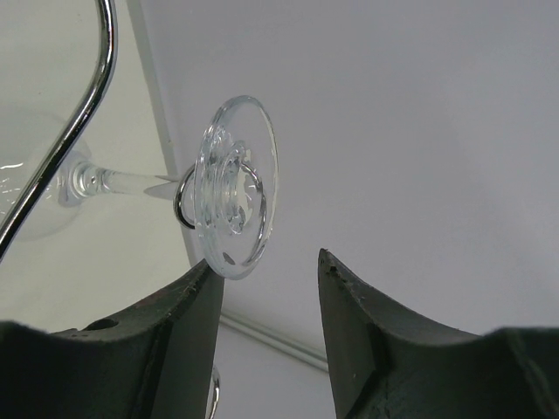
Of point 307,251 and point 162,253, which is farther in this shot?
point 162,253

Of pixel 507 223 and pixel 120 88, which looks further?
pixel 120 88

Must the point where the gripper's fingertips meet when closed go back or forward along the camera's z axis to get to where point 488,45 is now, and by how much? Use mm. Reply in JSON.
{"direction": "forward", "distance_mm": 174}

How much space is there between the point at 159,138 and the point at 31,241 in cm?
23.6

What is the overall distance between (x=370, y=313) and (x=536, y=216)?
0.405 metres

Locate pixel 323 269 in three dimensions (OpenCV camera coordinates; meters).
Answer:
(0.016, 0.021, 0.128)

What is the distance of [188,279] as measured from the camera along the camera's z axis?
0.108m

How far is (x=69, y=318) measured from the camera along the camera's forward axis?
483mm

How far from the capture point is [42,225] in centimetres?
41.5

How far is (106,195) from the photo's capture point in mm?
487

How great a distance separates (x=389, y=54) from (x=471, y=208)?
20.6 cm

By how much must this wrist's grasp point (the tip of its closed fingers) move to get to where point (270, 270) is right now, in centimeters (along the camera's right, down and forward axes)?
(-1.4, 9.1, 51.2)

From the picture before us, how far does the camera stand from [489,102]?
1.138 feet

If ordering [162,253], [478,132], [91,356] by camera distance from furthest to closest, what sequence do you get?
[162,253], [478,132], [91,356]

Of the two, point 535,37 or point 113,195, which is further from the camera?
point 113,195

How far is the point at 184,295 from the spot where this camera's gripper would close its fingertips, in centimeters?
5.9

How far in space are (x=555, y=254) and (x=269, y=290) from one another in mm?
470

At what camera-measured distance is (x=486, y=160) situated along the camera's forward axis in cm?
37.7

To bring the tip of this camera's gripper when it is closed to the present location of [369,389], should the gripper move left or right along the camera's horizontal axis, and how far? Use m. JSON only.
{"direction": "right", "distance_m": 0.021}

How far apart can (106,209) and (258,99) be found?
27.0 cm

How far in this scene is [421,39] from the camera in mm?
346

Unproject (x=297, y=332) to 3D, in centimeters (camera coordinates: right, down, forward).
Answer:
(3.8, 25.7, 73.2)

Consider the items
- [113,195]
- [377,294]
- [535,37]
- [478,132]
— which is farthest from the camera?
[113,195]

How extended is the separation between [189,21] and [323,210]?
0.322m

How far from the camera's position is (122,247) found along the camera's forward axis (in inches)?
21.18

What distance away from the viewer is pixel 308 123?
1.490 feet

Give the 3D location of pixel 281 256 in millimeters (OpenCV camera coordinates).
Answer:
(4, 79, 623)
